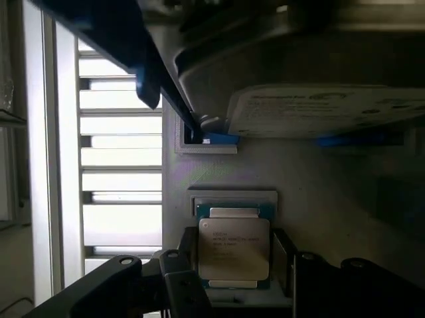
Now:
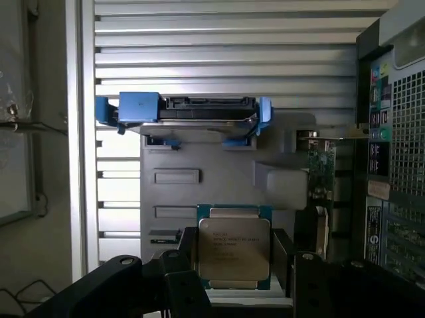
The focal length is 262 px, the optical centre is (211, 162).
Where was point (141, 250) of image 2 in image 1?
out of view
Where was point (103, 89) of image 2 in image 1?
hidden
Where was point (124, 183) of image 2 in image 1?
[132, 214]
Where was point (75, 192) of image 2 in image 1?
[43, 229]
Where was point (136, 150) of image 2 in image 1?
[154, 153]
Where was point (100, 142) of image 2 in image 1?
[88, 138]
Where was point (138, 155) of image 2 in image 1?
[158, 162]
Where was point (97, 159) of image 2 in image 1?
[82, 169]
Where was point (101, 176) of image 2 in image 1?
[91, 200]
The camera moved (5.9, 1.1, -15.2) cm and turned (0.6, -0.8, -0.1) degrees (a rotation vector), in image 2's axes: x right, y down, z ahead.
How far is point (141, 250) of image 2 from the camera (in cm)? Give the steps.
In image 1: out of view, so can't triangulate
Depth by eye ≈ 33.3 cm
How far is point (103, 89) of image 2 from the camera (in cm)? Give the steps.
In image 1: hidden, so can't triangulate
Depth by eye ≈ 33.5 cm
